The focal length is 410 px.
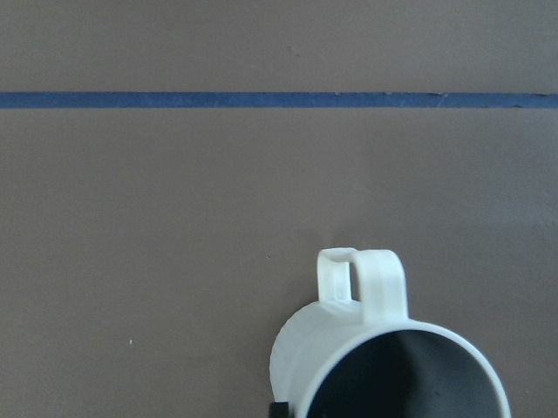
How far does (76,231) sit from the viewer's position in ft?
0.76

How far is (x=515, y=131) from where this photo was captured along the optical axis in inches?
10.31

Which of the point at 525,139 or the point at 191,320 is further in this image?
the point at 525,139

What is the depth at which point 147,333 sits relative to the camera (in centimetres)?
23.0

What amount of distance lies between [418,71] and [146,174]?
0.592 feet

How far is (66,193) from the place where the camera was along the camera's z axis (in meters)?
0.23

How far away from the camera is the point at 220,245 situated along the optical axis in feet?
0.78

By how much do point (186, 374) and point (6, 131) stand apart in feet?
0.57

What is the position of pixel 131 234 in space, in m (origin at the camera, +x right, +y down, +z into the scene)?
(-0.085, 0.013, 0.233)

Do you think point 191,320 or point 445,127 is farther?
point 445,127

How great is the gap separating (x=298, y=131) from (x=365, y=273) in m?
0.10

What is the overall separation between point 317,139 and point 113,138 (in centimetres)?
12.1

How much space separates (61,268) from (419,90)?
240mm

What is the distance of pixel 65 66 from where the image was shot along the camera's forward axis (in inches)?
9.34

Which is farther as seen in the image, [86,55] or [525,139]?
[525,139]

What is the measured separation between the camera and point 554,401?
9.87 inches

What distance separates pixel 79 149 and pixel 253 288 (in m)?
0.13

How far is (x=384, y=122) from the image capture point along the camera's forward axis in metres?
0.25

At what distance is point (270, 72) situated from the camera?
0.817ft

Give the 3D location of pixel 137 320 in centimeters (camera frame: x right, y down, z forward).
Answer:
(-8.1, 6.2, 23.0)

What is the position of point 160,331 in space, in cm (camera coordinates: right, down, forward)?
(-6.7, 6.8, 23.1)
